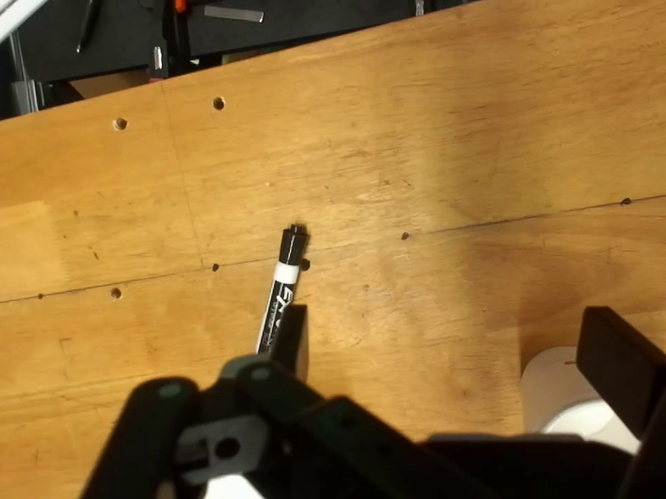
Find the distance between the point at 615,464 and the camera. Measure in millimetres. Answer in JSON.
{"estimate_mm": 86}
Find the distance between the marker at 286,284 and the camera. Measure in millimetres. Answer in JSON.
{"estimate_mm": 366}
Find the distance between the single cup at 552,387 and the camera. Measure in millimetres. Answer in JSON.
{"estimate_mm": 283}
